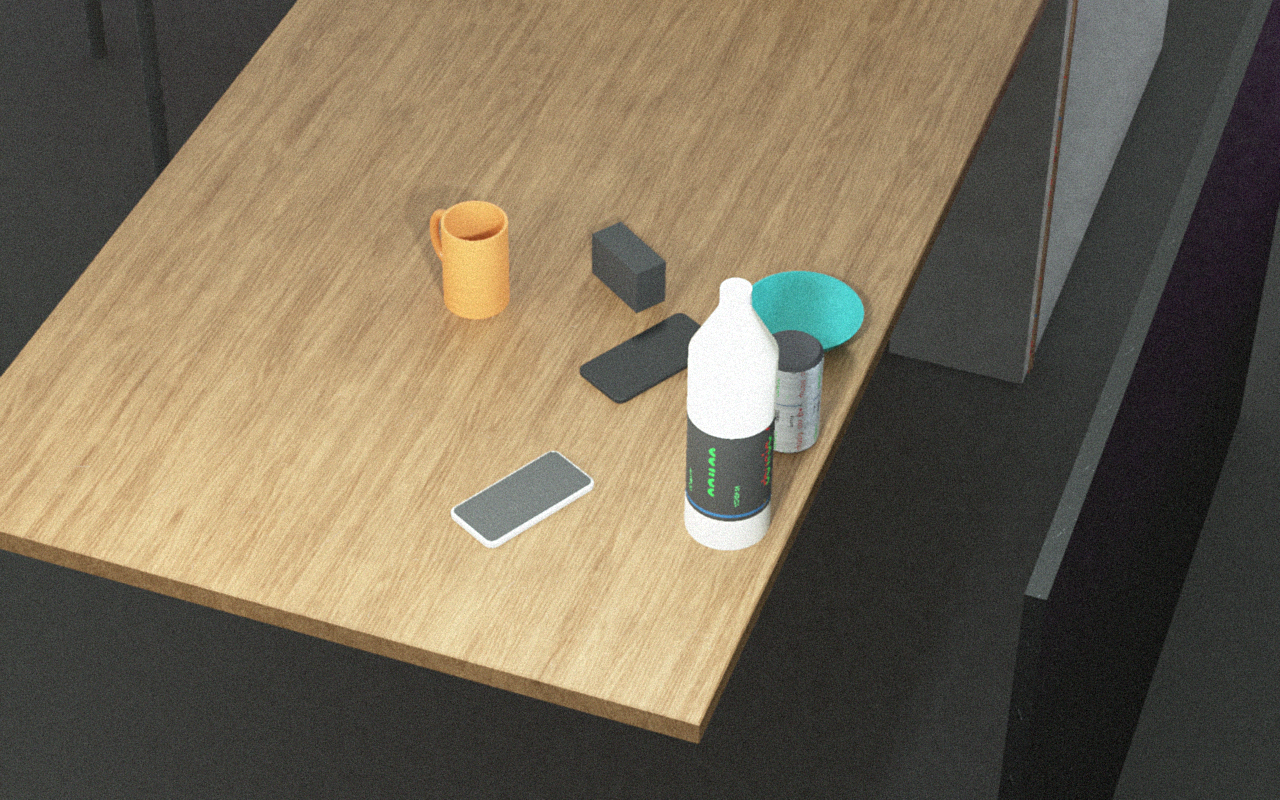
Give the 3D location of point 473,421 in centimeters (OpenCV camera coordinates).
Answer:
(-17.7, 2.3, 331.3)

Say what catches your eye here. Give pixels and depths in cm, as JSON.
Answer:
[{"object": "bottle", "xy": [730, 424], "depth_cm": 305.6}, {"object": "can", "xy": [797, 391], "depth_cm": 321.7}]

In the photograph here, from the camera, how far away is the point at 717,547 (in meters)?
3.171

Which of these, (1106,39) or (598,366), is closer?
(598,366)

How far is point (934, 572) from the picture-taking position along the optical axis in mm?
4237

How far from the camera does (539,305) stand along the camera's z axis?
345.7cm

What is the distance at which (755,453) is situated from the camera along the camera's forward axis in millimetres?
3091

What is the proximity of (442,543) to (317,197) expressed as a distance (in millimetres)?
594

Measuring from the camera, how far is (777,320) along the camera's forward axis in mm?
3435

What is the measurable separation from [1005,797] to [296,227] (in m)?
1.140

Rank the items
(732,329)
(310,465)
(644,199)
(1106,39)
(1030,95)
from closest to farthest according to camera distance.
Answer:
1. (732,329)
2. (310,465)
3. (644,199)
4. (1030,95)
5. (1106,39)

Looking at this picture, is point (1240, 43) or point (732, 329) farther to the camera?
point (1240, 43)

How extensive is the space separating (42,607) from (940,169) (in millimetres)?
1381

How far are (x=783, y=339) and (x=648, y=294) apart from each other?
0.258m

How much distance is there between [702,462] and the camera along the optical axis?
10.184 ft

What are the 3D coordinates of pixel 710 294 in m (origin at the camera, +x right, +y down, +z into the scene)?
(0.079, -0.118, 3.474)

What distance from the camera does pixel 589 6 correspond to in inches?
153.13

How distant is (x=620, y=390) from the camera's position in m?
3.340
